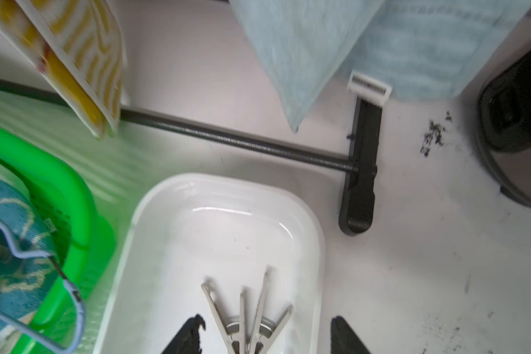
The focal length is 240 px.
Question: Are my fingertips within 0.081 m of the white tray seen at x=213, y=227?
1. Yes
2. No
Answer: 2.

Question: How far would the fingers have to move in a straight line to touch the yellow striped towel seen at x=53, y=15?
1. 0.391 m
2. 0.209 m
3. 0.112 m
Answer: 2.

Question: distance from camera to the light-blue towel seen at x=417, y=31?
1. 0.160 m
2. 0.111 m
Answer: 2.

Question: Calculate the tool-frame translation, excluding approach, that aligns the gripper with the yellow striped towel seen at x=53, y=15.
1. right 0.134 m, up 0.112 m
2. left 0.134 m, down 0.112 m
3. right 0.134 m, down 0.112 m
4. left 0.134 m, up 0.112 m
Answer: 4.

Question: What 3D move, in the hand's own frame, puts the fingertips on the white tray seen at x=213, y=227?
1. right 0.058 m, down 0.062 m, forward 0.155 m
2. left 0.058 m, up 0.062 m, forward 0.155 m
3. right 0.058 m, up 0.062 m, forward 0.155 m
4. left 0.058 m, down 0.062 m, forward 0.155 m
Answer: 4.

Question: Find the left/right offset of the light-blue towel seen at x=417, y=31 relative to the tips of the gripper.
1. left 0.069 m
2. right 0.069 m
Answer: 2.

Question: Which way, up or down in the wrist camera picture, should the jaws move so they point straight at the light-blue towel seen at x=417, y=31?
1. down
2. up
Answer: 2.

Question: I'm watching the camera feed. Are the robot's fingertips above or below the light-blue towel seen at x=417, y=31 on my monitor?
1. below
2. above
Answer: 1.

